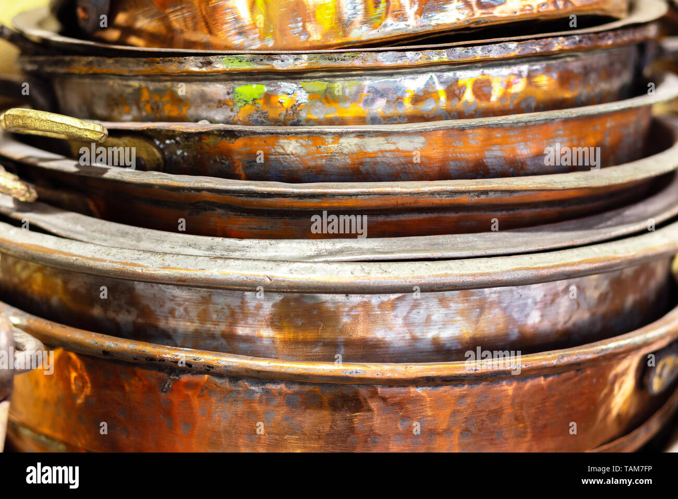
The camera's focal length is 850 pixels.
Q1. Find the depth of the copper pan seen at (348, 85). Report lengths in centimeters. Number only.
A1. 46.0

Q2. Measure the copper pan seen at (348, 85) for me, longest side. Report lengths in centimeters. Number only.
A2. 34.0

